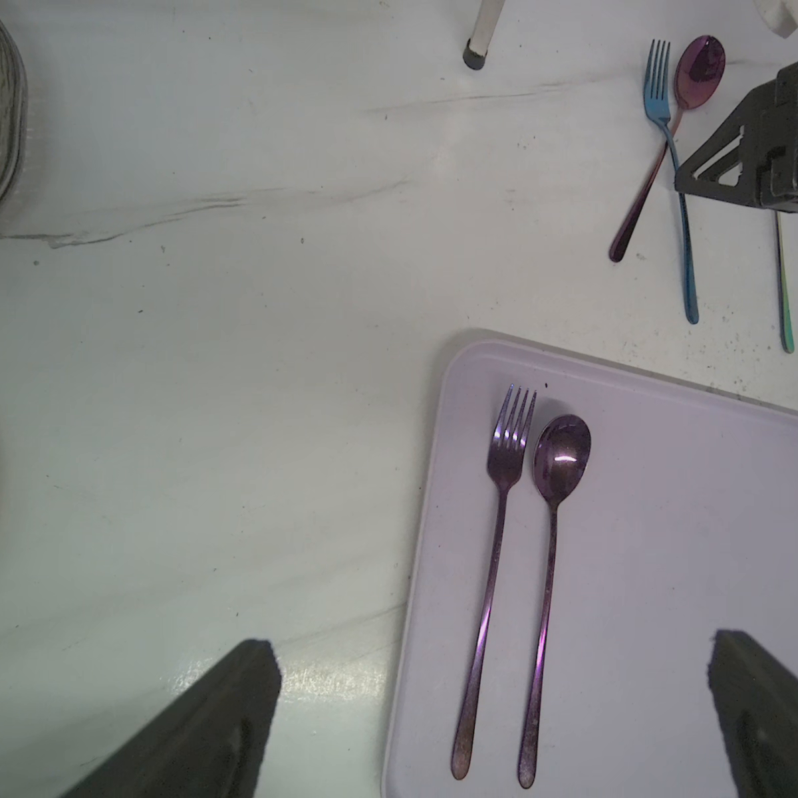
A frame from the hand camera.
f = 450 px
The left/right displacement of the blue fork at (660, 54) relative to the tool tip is 6.3 in right.
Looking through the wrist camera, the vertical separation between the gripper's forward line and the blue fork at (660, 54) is 6.3 in up.
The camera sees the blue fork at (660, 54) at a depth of 14.6 in.
